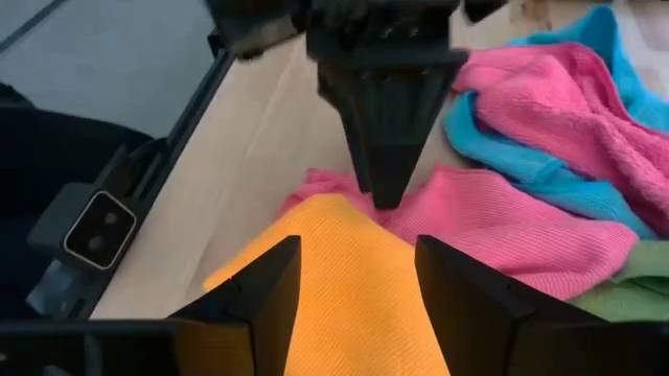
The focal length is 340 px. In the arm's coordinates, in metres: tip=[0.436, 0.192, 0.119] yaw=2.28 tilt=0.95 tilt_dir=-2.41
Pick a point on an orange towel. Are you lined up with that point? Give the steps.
Orange towel: at (363, 334)
Spot straight below the gripper: (356, 315)
Gap right in the image ≈ 0.004 m
Gap up in the image ≈ -0.010 m
Image right, in the arm's axes = (cos(yaw), sin(yaw)) = (cos(2.28), sin(2.28)) = (-0.651, 0.759)
Image up, in the arm's axes = (-sin(yaw), cos(yaw)) = (-0.759, -0.651)
Move = gap right × image right + gap up × image up = 0.004 × (-0.651, 0.759) + (-0.010) × (-0.759, -0.651) = (0.005, 0.010) m
New position = tip + move = (0.436, 0.192) + (0.005, 0.010) = (0.441, 0.202) m
Distance to move = √(0.005² + 0.010²) = 0.011 m
Lined up (within 0.02 m)? 0.011 < 0.02, so yes
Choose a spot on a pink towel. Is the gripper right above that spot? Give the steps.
Pink towel: at (549, 103)
Spot straight below the gripper: (356, 315)
Gap right in the image ≈ 0.150 m
Gap up in the image ≈ 0.148 m
Image right, in the arm's axes = (cos(yaw), sin(yaw)) = (cos(2.28), sin(2.28)) = (-0.651, 0.759)
Image up, in the arm's axes = (-sin(yaw), cos(yaw)) = (-0.759, -0.651)
Move = gap right × image right + gap up × image up = 0.150 × (-0.651, 0.759) + 0.148 × (-0.759, -0.651) = (-0.210, 0.018) m
New position = tip + move = (0.436, 0.192) + (-0.210, 0.018) = (0.226, 0.210) m
Distance to move = √((-0.210)² + 0.018²) = 0.211 m
Lined up (within 0.02 m)? 0.211 ≥ 0.02, so no
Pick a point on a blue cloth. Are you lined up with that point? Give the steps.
Blue cloth: at (539, 173)
Spot straight below the gripper: (356, 315)
Gap right in the image ≈ 0.128 m
Gap up in the image ≈ 0.091 m
Image right, in the arm's axes = (cos(yaw), sin(yaw)) = (cos(2.28), sin(2.28)) = (-0.651, 0.759)
Image up, in the arm's axes = (-sin(yaw), cos(yaw)) = (-0.759, -0.651)
Move = gap right × image right + gap up × image up = 0.128 × (-0.651, 0.759) + 0.091 × (-0.759, -0.651) = (-0.152, 0.038) m
New position = tip + move = (0.436, 0.192) + (-0.152, 0.038) = (0.284, 0.230) m
Distance to move = √((-0.152)² + 0.038²) = 0.157 m
Lined up (within 0.02 m)? 0.157 ≥ 0.02, so no
